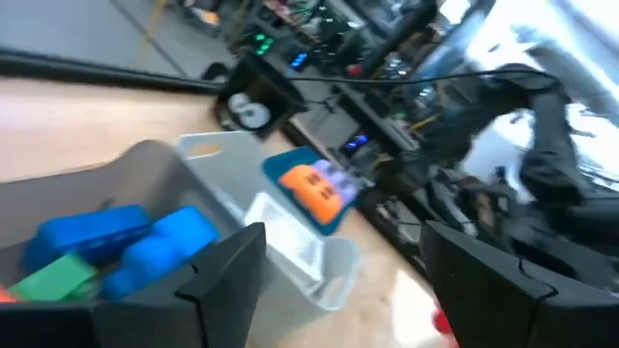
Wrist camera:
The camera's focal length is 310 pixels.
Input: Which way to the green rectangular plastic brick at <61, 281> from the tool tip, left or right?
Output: left
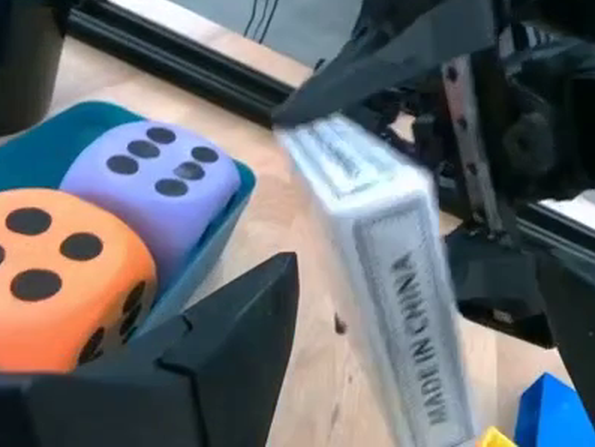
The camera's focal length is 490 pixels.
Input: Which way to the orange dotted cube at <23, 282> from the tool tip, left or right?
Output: left
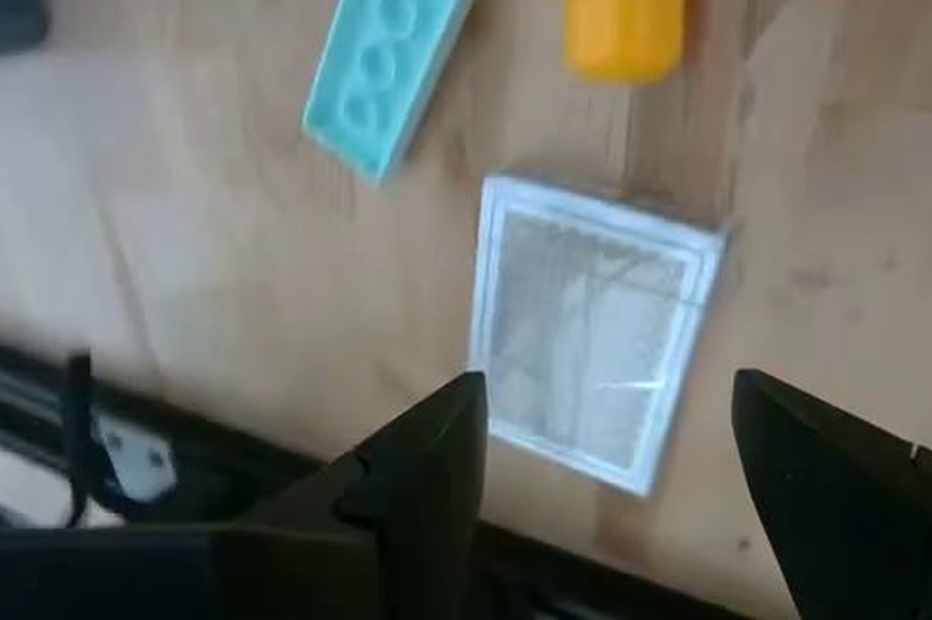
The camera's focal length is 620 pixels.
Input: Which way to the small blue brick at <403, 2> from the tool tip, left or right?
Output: left
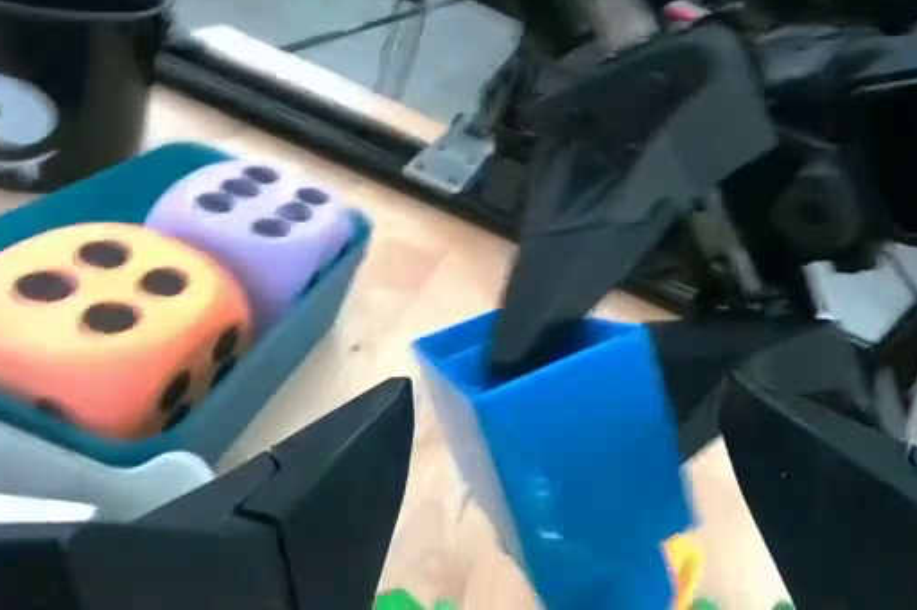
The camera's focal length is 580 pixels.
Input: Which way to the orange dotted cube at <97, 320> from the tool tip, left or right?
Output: left
